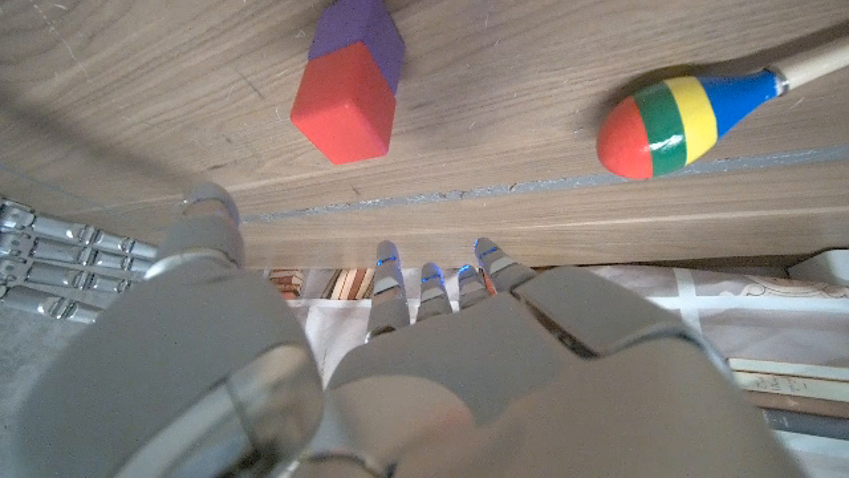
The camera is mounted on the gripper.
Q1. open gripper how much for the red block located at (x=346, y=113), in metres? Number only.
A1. 0.054

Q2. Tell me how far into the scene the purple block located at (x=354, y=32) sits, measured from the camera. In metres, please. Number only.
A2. 0.161

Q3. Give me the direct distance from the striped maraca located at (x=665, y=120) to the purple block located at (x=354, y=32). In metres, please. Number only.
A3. 0.190

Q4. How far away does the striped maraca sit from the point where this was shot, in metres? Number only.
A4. 0.181

